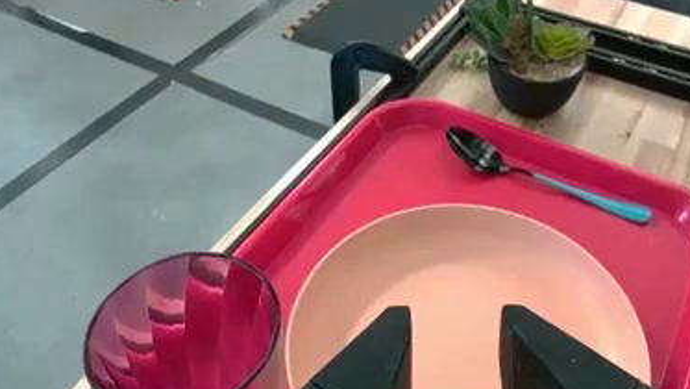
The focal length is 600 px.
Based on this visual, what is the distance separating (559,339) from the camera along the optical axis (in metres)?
0.087

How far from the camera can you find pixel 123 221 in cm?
175.5

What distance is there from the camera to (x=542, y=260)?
0.475 metres

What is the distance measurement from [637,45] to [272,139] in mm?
1389

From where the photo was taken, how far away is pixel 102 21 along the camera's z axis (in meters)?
2.549

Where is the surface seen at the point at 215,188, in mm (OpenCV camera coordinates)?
(-378, -17, 1825)

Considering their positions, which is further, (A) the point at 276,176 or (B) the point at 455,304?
(A) the point at 276,176

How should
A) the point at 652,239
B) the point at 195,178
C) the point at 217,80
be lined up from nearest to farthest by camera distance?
the point at 652,239
the point at 195,178
the point at 217,80

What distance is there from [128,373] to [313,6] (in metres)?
2.409

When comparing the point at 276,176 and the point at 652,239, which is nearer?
the point at 652,239

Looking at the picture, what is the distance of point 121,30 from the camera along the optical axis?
2.486 meters

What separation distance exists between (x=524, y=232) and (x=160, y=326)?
0.298 metres

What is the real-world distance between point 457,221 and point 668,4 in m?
2.401

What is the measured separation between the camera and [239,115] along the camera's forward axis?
205.7 centimetres

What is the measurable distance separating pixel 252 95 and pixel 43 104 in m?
0.710

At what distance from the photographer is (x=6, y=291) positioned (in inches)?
63.37

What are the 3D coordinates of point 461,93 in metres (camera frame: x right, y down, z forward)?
(0.131, -0.112, 0.669)

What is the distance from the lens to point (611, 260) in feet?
1.621

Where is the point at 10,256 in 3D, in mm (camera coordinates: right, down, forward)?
(-896, 170, 1696)

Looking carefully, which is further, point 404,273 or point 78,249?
point 78,249

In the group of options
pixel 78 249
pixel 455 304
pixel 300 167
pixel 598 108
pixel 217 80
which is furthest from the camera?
pixel 217 80

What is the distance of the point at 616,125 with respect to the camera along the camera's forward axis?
24.52 inches

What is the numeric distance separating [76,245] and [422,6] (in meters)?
1.599
